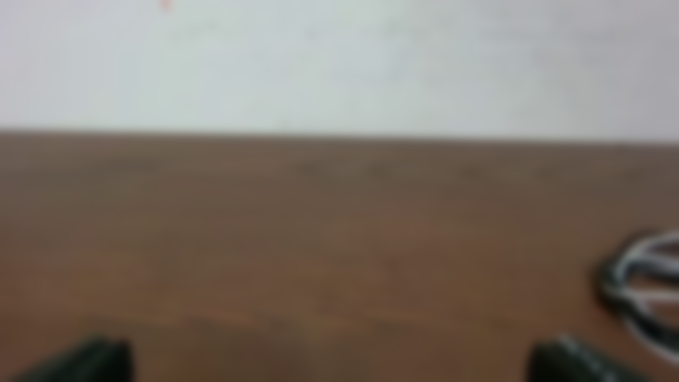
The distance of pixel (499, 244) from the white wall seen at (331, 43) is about 13 in.
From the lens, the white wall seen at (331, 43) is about 22 in away.
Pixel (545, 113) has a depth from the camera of 24 in.
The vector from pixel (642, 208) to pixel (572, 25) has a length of 9 in.
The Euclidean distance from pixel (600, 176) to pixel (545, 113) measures 5 in.
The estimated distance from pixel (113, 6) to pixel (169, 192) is 10 in.
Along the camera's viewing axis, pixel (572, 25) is 22 in out.
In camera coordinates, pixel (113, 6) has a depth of 21 in.
